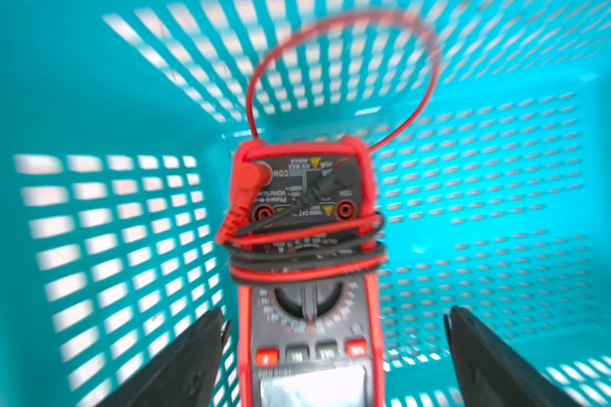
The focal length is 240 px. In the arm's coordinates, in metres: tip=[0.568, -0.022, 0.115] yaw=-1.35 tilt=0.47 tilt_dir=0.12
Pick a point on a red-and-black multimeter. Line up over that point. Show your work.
Red-and-black multimeter: pixel (306, 239)
Spot straight below the gripper: (334, 293)
Error right in the picture ≈ -0.013 m
Error up in the picture ≈ 0.029 m
Picture right, in the arm's axes = (cos(yaw), sin(yaw)) = (cos(-1.35), sin(-1.35)) = (0.219, -0.976)
Picture up, in the arm's axes = (-sin(yaw), cos(yaw)) = (0.976, 0.219)
Move = error right × picture right + error up × picture up = -0.013 × (0.219, -0.976) + 0.029 × (0.976, 0.219) = (0.025, 0.019) m
New position = tip + move = (0.568, -0.022) + (0.025, 0.019) = (0.593, -0.003) m
Length of the move = √(0.025² + 0.019²) = 0.031 m
Already lined up (within 0.02 m)? 0.031 ≥ 0.02, so no
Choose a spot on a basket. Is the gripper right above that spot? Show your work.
Basket: pixel (480, 202)
Spot straight below the gripper: (334, 293)
Error right in the picture ≈ 0.112 m
Error up in the picture ≈ 0.041 m
Picture right, in the arm's axes = (cos(yaw), sin(yaw)) = (cos(-1.35), sin(-1.35)) = (0.219, -0.976)
Picture up, in the arm's axes = (-sin(yaw), cos(yaw)) = (0.976, 0.219)
Move = error right × picture right + error up × picture up = 0.112 × (0.219, -0.976) + 0.041 × (0.976, 0.219) = (0.065, -0.100) m
New position = tip + move = (0.568, -0.022) + (0.065, -0.100) = (0.633, -0.122) m
Length of the move = √(0.065² + (-0.100)²) = 0.119 m
Lined up (within 0.02 m)? 0.119 ≥ 0.02, so no
